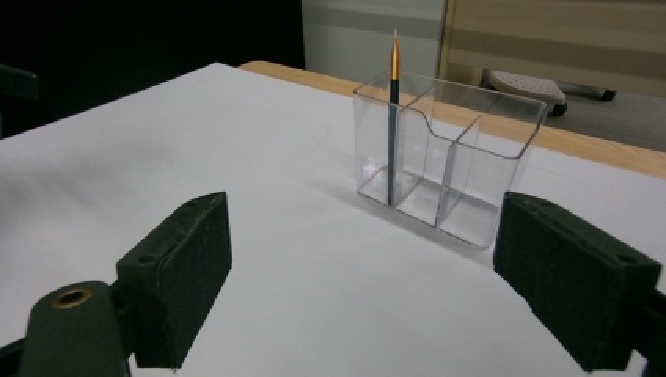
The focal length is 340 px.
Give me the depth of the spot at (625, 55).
I'd estimate 1079 mm.
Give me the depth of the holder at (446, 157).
I'd estimate 239 mm.
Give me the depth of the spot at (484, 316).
I'd estimate 220 mm.
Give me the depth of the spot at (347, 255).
I'd estimate 266 mm.
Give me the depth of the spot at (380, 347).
I'd estimate 207 mm.
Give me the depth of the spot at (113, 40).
I'd estimate 1056 mm.
